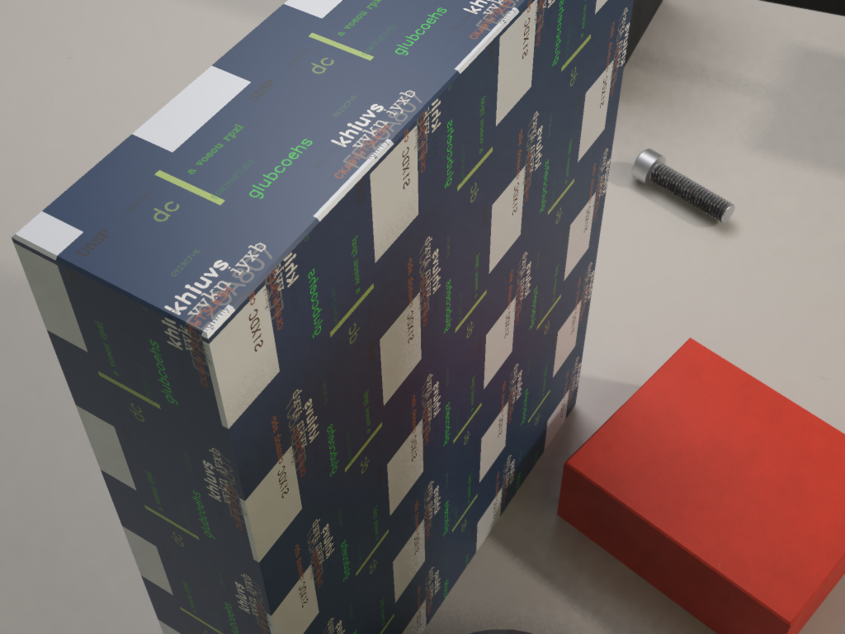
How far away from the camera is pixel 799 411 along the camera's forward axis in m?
0.531

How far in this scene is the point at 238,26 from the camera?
78.6 centimetres

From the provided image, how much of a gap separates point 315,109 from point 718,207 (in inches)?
15.70

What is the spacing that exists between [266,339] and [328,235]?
2.9cm

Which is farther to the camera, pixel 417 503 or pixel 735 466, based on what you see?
pixel 735 466

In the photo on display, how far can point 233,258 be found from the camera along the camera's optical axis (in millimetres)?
271

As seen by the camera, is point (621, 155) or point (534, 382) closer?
point (534, 382)

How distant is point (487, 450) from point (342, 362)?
6.73 inches

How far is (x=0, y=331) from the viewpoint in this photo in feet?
2.041

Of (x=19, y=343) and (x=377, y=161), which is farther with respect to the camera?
(x=19, y=343)

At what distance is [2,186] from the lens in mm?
691

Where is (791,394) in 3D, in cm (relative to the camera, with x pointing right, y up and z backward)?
(17.9, -3.7, -59.1)

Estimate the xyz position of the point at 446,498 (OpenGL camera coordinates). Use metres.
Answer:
(0.009, -0.068, -0.461)

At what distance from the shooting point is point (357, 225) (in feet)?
0.977

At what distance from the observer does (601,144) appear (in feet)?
1.469

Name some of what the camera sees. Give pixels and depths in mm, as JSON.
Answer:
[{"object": "bolt", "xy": [679, 185], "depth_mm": 668}]

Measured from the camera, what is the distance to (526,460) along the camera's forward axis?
54.8 centimetres

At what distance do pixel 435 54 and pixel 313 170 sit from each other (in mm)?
53
